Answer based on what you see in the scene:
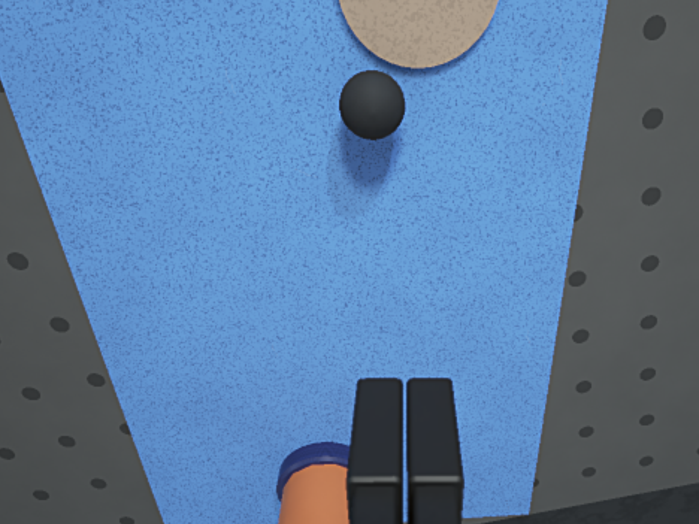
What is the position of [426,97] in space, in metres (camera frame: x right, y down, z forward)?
(0.050, -0.103, 0.370)

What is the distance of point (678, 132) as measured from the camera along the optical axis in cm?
37.4

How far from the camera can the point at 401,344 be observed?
461 millimetres

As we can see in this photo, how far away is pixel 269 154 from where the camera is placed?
1.284 ft

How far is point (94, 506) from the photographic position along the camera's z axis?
1.834ft

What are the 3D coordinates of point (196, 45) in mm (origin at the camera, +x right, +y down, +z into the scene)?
(-88, -127, 362)

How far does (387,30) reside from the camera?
34.9cm

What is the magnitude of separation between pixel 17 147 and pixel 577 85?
0.358 metres

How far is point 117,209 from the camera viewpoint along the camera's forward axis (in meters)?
0.414

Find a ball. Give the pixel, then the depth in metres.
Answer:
(372,105), 0.335 metres

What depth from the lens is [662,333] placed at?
1.478 feet

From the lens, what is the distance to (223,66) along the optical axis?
0.367m
